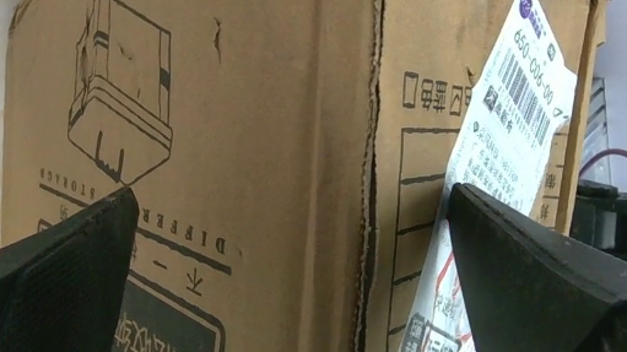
The left/right gap between the gripper fingers and the smaller brown cardboard express box at x=244, y=64 measures 0.013m left.
Looking down the gripper's axis, the fingertips are behind the white shipping label at x=522, y=97 by 0.036m.
Seen from the wrist camera, the white shipping label at x=522, y=97 is offset from the fingertips by 0.073m right.
Measured along the approach axis, the fingertips are short of the smaller brown cardboard express box at x=244, y=64 by 0.024m.
